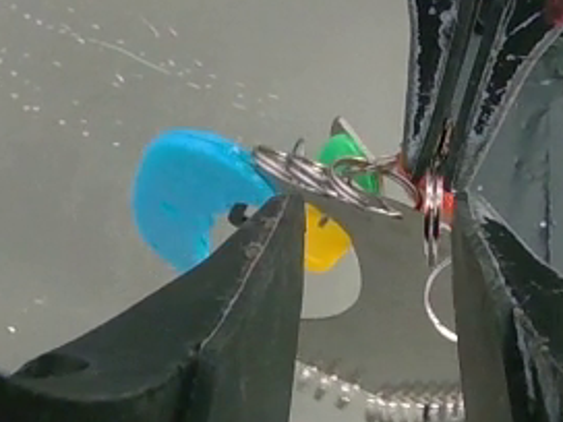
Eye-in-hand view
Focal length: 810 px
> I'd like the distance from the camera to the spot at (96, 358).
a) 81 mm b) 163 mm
a) 81 mm
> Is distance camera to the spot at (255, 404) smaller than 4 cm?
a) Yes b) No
b) No
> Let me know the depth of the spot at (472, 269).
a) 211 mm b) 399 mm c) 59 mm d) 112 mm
d) 112 mm
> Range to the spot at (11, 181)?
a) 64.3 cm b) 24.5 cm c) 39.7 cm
c) 39.7 cm
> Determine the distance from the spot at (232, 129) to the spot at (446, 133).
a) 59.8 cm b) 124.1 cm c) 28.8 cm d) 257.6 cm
c) 28.8 cm
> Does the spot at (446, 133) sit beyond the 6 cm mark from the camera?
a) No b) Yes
b) Yes
